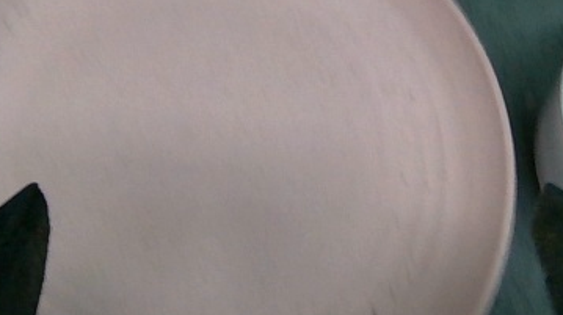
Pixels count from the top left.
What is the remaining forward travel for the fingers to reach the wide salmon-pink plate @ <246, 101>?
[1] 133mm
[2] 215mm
[1]
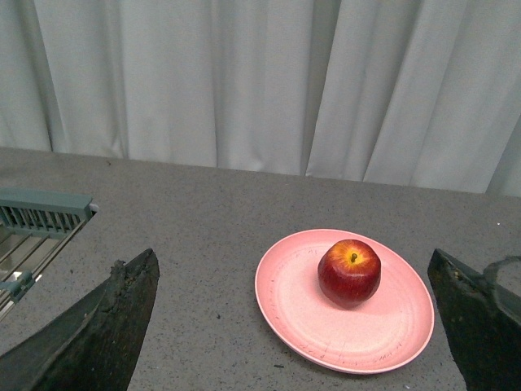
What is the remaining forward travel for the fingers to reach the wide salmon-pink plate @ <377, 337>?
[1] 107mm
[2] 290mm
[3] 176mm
[3]
